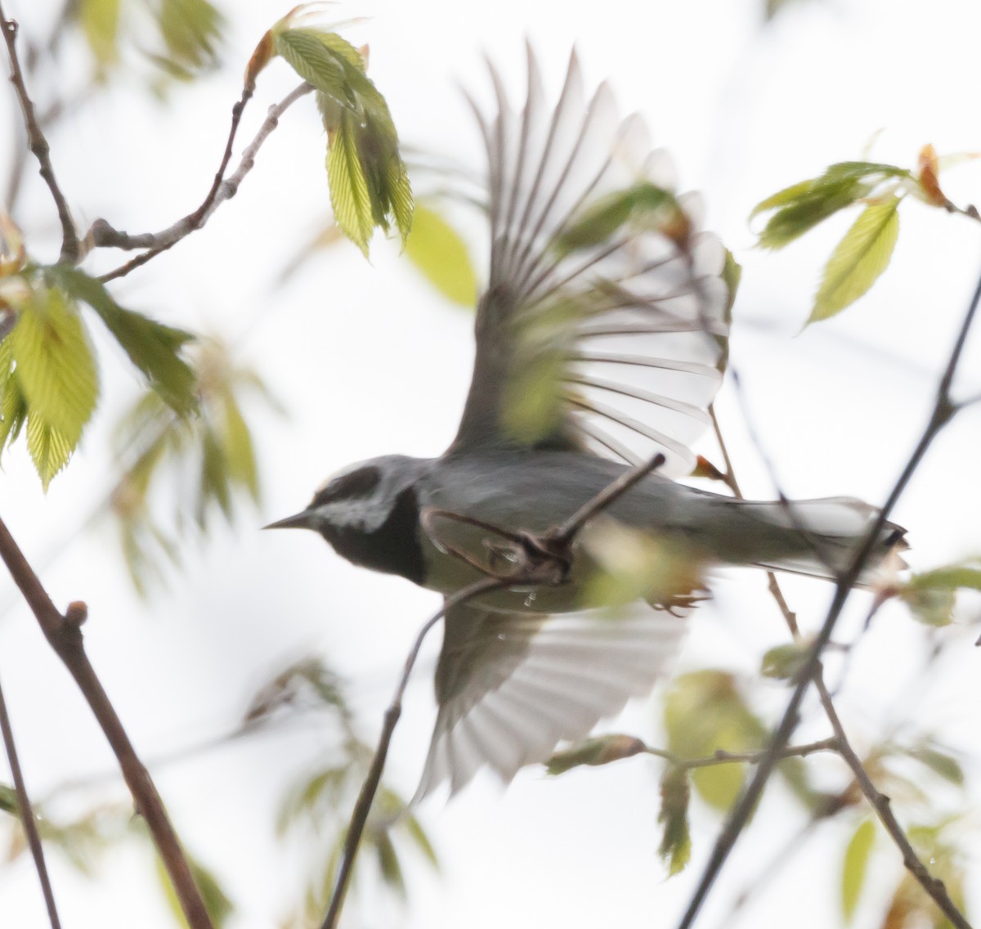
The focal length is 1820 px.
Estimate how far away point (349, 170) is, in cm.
28.8
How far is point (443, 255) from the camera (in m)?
0.284
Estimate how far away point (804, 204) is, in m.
0.272
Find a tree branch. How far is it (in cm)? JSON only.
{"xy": [207, 204], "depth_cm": 30.8}
